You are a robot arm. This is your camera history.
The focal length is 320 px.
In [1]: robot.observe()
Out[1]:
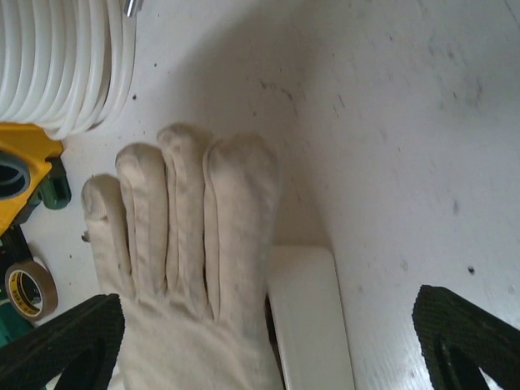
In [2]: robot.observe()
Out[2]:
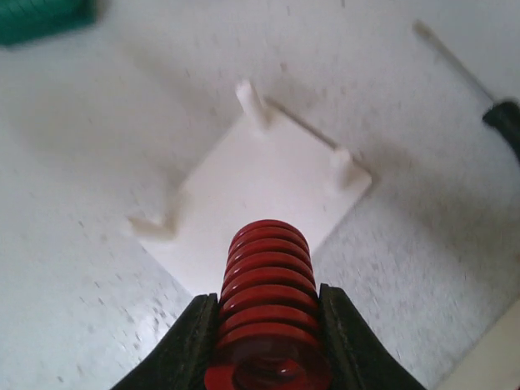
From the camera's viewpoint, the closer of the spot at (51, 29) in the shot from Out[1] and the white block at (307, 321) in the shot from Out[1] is the white block at (307, 321) in the shot from Out[1].
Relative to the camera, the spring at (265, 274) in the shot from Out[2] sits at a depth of 89 mm.
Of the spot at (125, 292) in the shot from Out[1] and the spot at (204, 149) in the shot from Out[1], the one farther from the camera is the spot at (125, 292) in the shot from Out[1].
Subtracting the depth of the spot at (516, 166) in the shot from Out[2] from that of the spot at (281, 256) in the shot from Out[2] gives -144 mm.
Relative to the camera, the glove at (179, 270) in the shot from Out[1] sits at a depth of 160 mm.
